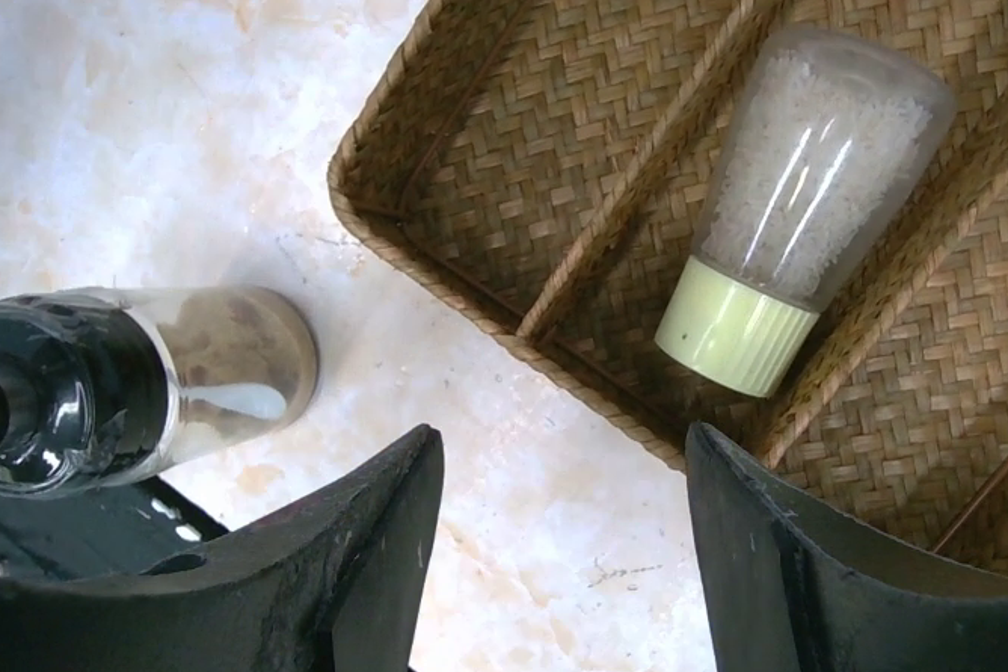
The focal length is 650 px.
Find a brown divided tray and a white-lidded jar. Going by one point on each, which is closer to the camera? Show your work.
Brown divided tray: at (996, 394), depth ≈ 24.0 cm
White-lidded jar: at (845, 107), depth ≈ 19.0 cm
Comparison: 19.0 < 24.0
Closer to the camera: white-lidded jar
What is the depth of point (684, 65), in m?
0.25
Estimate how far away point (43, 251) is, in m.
0.30
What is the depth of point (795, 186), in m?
0.20
